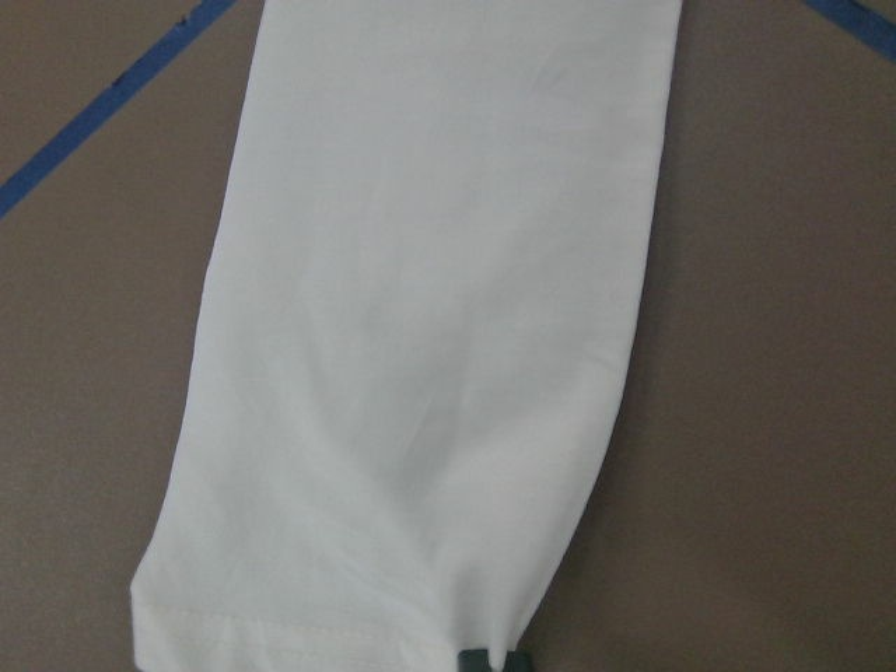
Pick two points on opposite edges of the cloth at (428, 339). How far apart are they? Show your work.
Actual size ≈ 12.4 cm
Endpoints: (204, 288), (622, 384)
Apparent size = √((622 - 204)² + (384 - 288)²) = 429 px
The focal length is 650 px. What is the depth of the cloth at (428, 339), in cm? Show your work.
Distance = focal length × actual size / apparent size = 650 × 12.4 / 429 = 18.8 cm
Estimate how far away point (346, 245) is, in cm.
19.1
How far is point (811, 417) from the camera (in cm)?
16.2
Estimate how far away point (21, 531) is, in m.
0.186
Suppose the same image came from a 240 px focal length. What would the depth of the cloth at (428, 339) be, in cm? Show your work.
Distance = focal length × actual size / apparent size = 240 × 12.4 / 429 = 6.9 cm
